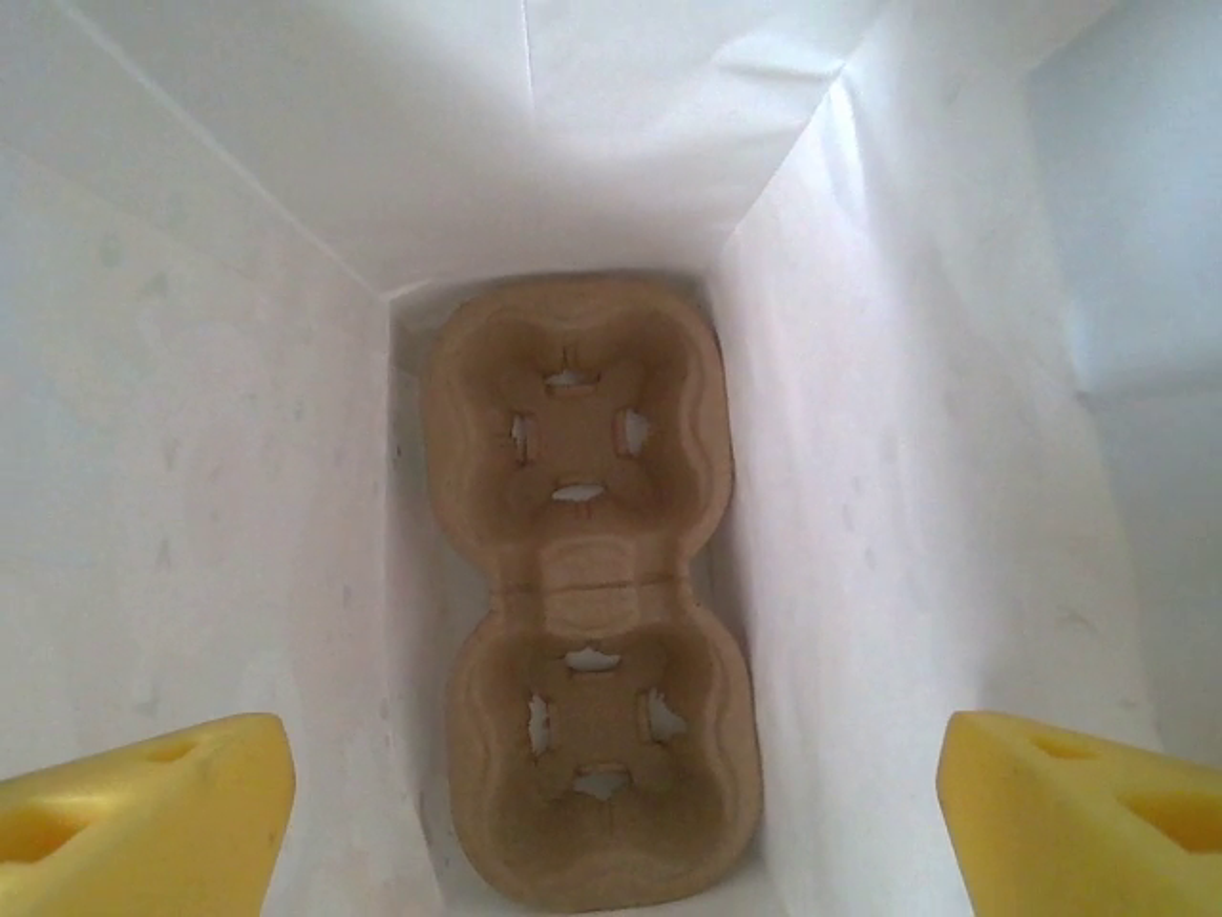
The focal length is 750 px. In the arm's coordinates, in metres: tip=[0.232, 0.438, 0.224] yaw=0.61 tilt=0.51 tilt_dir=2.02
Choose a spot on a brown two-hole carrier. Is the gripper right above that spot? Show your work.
Brown two-hole carrier: at (583, 612)
Where the gripper would land: (566, 596)
Gap right in the picture ≈ 0.006 m
Gap up in the picture ≈ -0.005 m
Picture right, in the arm's axes = (cos(yaw), sin(yaw)) = (cos(0.61), sin(0.61)) = (0.820, 0.573)
Picture up, in the arm's axes = (-sin(yaw), cos(yaw)) = (-0.573, 0.820)
Move = gap right · picture right + gap up · picture up = 0.006 · (0.820, 0.573) + (-0.005) · (-0.573, 0.820) = (0.008, -0.001) m
New position = tip + move = (0.232, 0.438) + (0.008, -0.001) = (0.240, 0.437) m
Distance to move = √(0.008² + (-0.001)²) = 0.008 m
Lined up (within 0.02 m)? 0.008 < 0.02, so yes
